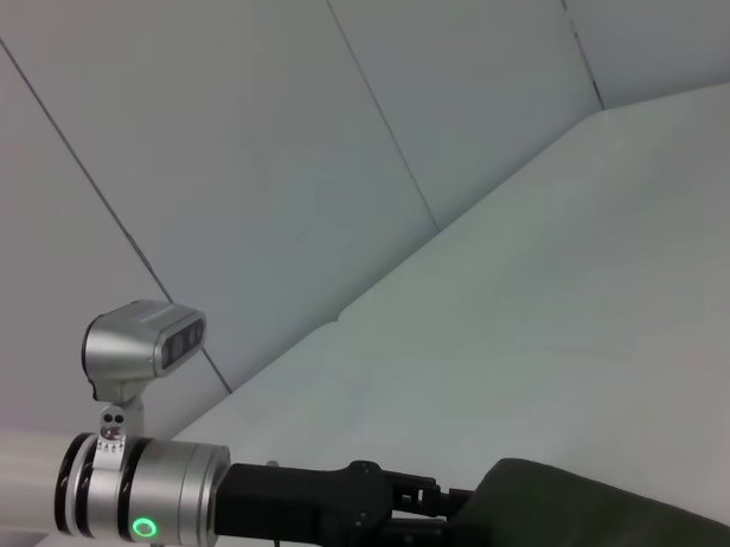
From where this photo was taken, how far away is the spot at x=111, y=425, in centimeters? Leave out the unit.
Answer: 40.6
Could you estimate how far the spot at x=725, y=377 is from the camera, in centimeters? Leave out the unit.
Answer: 47.3
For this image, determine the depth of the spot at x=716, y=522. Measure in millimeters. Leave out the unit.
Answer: 374
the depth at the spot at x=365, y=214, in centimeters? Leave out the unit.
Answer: 99.7
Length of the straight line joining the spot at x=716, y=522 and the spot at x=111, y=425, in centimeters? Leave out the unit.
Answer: 32.8
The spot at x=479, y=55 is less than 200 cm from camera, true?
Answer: Yep
